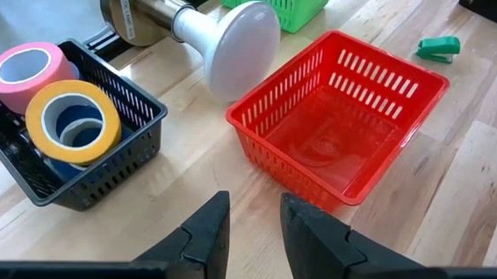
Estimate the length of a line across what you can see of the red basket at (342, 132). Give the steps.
Real span ~ 11.7 cm
Edges: (279, 68), (397, 156)
Span in pixels = sqrt((397 - 279)**2 + (156 - 68)**2) = 147 px
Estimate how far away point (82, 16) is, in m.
1.945
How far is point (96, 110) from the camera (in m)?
0.227
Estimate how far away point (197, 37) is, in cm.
27.5
